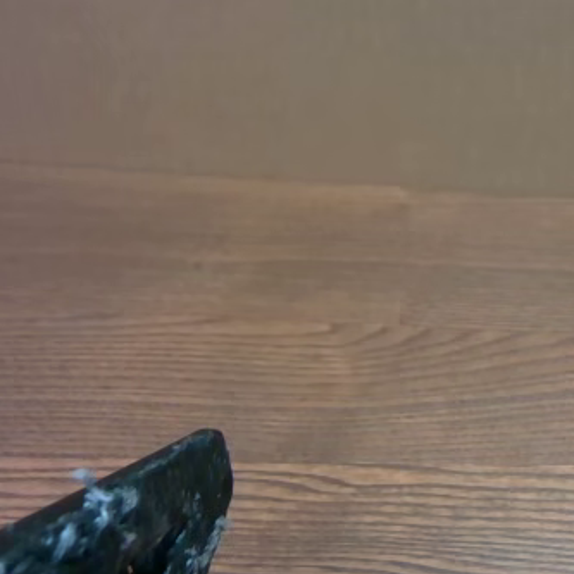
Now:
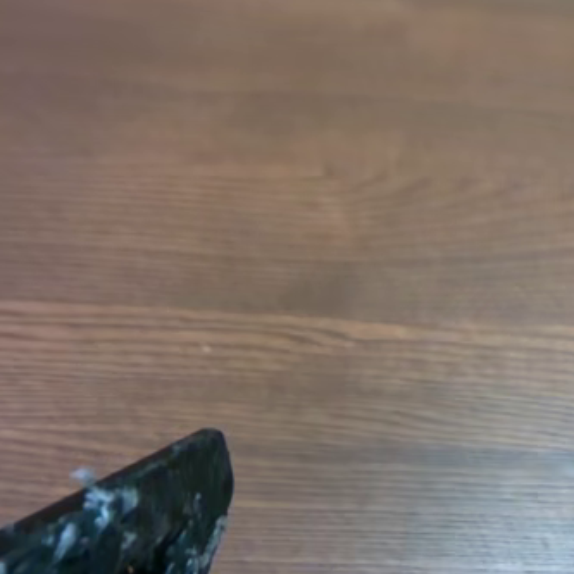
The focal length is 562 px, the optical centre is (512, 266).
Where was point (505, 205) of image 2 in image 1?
[506, 352]
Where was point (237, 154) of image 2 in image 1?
[246, 313]
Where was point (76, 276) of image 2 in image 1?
[70, 430]
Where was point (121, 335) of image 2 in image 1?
hidden
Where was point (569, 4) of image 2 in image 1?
[555, 184]
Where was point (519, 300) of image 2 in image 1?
[525, 441]
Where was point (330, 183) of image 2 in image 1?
[334, 337]
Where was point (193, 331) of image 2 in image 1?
hidden
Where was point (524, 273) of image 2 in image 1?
[528, 414]
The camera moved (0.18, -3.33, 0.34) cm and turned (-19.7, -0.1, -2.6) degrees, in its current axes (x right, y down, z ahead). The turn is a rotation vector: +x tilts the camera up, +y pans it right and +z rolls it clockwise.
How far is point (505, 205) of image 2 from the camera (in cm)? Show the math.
Match in image 1: (506, 352)
Lens distortion: small
With the camera's turn undone = (506, 352) rotated by (19.7, 0.1, 2.6) degrees = (507, 156)
Parallax in y = 156 - 205 = -49 px
Pixels from centre = 156 - 266 = -110 px
Depth = (focal length * move down - pixels from centre * move ahead) / parallax = (562 * (-3.33) - (-110) * 0.34) / (-49) = (-1871.46 - (-37.4)) / (-49) = -1834.06 / (-49) = 37.4 cm
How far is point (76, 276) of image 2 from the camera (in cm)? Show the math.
Match in image 1: (70, 430)
Lens distortion: too large to triangulate
Depth ≈ 30.3 cm
